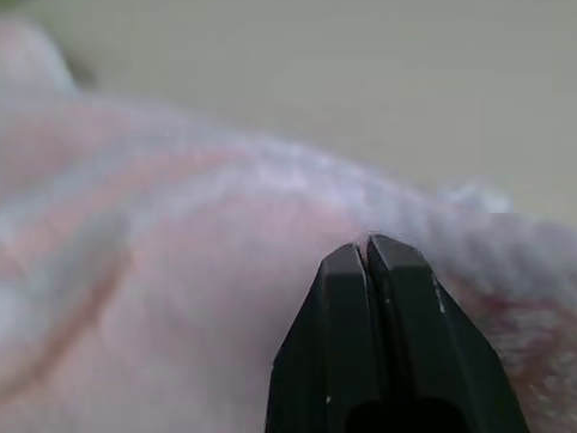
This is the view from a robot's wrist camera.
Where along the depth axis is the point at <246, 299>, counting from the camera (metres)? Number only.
0.094
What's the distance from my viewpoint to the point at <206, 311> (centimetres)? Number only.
9.5
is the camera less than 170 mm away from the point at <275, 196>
yep
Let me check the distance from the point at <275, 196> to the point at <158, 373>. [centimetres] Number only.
4.2
